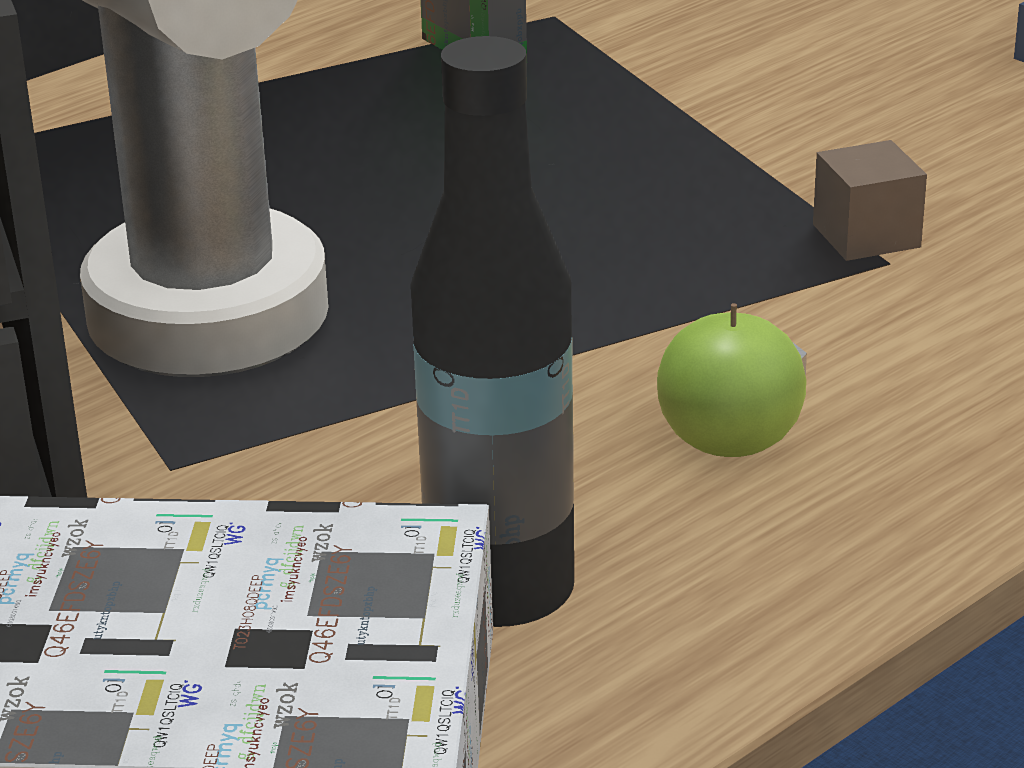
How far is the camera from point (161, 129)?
3.383 feet

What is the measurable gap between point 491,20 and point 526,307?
525mm

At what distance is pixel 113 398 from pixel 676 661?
12.41 inches

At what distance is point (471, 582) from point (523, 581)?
0.235ft

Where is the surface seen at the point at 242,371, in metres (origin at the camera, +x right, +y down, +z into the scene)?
(-0.125, -0.006, 1.078)

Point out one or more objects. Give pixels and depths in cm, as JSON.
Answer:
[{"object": "block", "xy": [869, 199], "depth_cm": 113.9}]

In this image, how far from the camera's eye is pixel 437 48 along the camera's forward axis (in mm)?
1386

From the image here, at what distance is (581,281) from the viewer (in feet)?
3.749

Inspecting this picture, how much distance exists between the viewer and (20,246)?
886 mm

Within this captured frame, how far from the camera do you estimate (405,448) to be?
3.350ft

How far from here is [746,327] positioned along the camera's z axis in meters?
0.987

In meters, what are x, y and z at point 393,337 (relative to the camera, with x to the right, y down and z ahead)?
(-0.056, -0.022, 1.101)

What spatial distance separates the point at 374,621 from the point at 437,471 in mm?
88

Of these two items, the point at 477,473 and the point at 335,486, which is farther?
the point at 335,486

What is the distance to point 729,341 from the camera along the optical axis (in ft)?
3.215

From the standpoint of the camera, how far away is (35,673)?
31.31 inches

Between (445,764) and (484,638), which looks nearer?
(445,764)

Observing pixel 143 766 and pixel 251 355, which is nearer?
pixel 143 766
